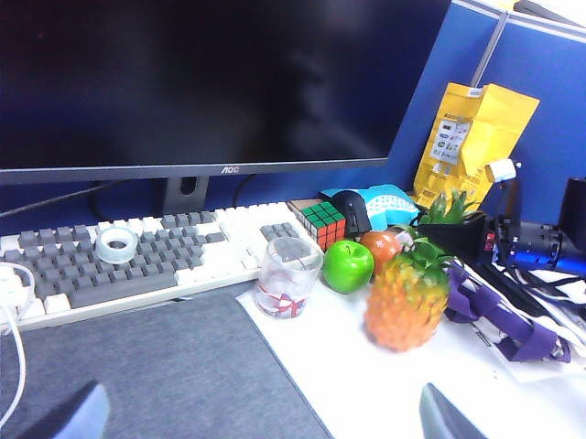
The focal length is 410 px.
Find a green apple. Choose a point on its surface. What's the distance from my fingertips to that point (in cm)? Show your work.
Where the fingertips would meet: at (260, 387), depth ≈ 9.5 cm
Green apple: at (348, 266), depth ≈ 62.8 cm
Forward = object depth − fingertip depth = 62.8 − 9.5 = 53.3 cm
Right of the fingertips ≈ 8.1 cm
Down from the fingertips ≈ 3.2 cm
Straight-line distance = √(forward² + right² + down²) = √(53.3² + 8.1² + 3.2²) = 54.0 cm
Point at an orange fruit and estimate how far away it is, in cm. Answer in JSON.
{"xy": [381, 248], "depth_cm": 68.5}
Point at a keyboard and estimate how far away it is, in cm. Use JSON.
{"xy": [137, 251], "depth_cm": 53.8}
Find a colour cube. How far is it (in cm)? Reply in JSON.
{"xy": [319, 222], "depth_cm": 67.9}
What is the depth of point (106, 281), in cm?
48.9
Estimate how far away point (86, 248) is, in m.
0.51
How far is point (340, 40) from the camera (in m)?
0.50
